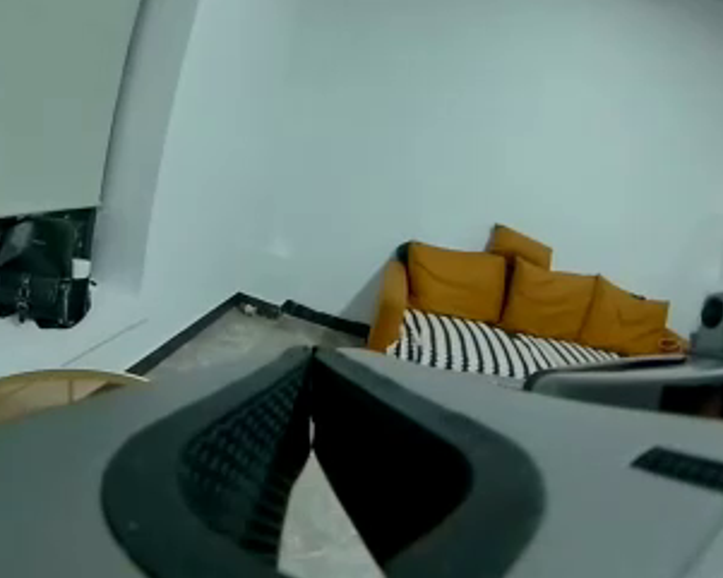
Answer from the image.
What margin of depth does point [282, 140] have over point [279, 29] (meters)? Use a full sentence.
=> The depth of point [282, 140] exceeds that of point [279, 29] by 0.47 meters.
